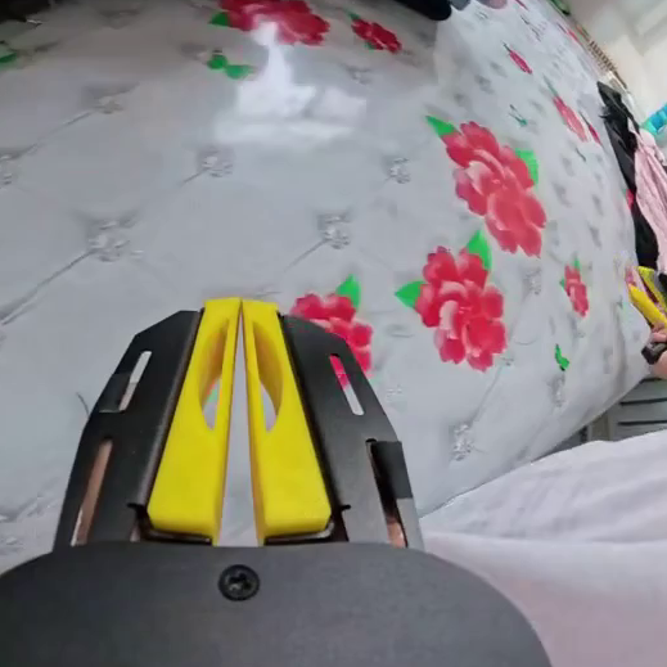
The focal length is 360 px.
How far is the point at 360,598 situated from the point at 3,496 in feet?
0.906

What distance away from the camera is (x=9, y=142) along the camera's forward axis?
20.2 centimetres

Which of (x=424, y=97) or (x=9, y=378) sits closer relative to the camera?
(x=9, y=378)

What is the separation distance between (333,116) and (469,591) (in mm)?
420

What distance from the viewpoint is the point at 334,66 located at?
1.255 feet

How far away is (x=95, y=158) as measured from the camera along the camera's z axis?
24.0cm

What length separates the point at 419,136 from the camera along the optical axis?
1.372ft

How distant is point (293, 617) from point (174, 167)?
0.322m

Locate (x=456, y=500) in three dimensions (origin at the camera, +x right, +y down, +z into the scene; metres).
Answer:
(0.132, 0.169, 0.346)

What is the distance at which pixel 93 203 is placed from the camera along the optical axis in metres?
0.235

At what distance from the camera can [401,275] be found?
0.358m

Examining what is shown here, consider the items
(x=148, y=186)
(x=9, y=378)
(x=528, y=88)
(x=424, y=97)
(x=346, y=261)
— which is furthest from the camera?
(x=528, y=88)

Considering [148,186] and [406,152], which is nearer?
[148,186]

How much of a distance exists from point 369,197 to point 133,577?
1.212 ft

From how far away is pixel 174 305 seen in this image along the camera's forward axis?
25.6 centimetres

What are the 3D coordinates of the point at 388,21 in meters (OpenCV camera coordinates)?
(0.123, -0.504, 0.466)

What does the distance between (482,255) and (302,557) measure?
43.2 cm

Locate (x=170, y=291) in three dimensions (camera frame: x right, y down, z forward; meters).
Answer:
(-0.124, -0.032, 0.256)

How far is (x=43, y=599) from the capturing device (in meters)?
0.034

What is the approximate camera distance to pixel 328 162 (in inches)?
13.58

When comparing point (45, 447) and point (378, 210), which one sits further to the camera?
point (378, 210)

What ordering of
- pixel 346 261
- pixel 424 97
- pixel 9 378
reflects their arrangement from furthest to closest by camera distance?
pixel 424 97 > pixel 346 261 > pixel 9 378

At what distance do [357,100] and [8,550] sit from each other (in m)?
0.564
